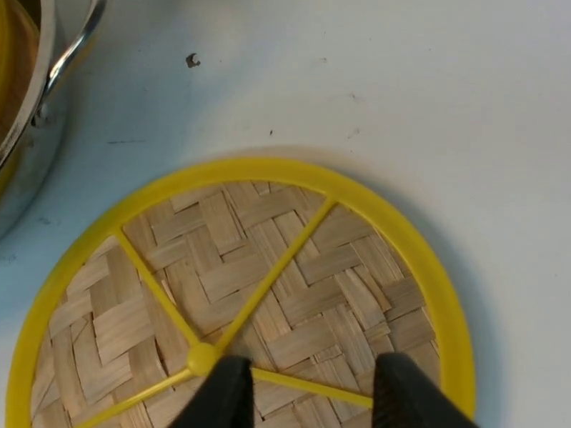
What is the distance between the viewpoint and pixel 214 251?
31.5 centimetres

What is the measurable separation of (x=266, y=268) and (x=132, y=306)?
69 mm

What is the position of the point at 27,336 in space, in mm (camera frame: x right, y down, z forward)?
(-132, 63, 331)

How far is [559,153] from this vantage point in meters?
0.327

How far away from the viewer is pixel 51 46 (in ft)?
1.079

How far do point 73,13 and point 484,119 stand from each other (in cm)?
26.7

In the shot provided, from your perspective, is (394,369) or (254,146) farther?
(254,146)

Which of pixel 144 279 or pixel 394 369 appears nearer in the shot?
pixel 394 369

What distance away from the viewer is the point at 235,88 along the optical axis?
1.266 ft

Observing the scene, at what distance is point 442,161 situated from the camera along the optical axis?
0.339 metres

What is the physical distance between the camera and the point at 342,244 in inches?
12.08

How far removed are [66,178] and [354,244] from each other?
0.183 metres

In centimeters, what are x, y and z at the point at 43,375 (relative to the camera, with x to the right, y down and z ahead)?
(-11.9, 8.0, 31.9)

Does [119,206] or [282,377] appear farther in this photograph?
[119,206]

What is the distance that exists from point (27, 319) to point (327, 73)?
21.2cm

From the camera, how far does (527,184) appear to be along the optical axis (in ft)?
1.063

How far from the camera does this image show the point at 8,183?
32.4 cm

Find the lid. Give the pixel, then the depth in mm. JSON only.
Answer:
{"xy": [219, 251], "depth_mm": 314}
